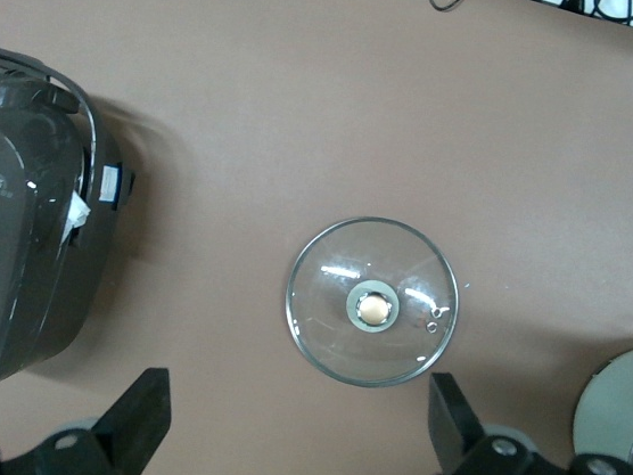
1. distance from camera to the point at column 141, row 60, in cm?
64.4
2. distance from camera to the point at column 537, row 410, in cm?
61.6
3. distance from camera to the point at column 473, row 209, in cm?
61.5
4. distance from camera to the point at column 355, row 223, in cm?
62.7
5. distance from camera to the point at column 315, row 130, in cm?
62.8
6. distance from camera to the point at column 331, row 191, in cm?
62.9
